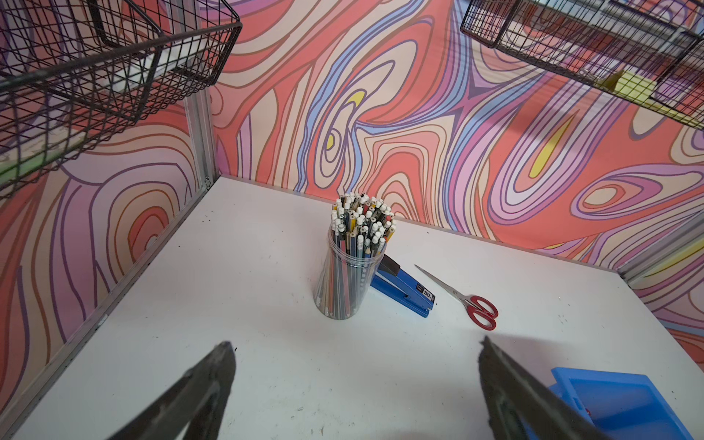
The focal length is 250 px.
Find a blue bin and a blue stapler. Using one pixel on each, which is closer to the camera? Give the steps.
Blue bin: pixel (619, 400), depth ≈ 34.8 cm
Blue stapler: pixel (392, 281), depth ≈ 44.2 cm
Comparison: 34.8 < 44.2
Closer: blue bin
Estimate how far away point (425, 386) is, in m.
0.368
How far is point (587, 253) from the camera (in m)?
0.712
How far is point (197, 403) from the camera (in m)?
0.077
